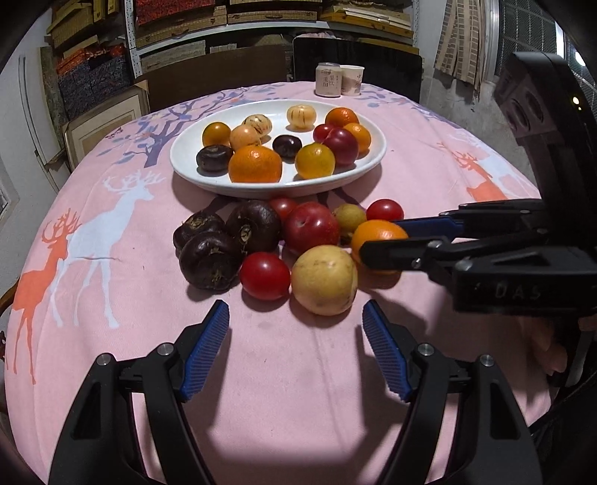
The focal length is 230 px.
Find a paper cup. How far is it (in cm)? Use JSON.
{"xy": [352, 79], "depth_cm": 46.0}
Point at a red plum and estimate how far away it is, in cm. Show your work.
Position in the image: (310, 227)
Edge pixels: (283, 233), (337, 219)
Size in pixels = sqrt((337 - 283)^2 + (233 - 219)^2) = 56 px
Actual size: about 3.6 cm
Depth = focal length * actual size / size in pixels = 230 * 3.6 / 56 = 14.8 cm
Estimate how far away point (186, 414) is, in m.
0.09
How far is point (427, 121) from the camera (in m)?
0.38
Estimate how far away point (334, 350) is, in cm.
12.1
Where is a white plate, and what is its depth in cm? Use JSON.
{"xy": [377, 157], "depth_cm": 19.8}
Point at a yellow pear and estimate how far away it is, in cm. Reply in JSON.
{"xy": [324, 280], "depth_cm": 11.3}
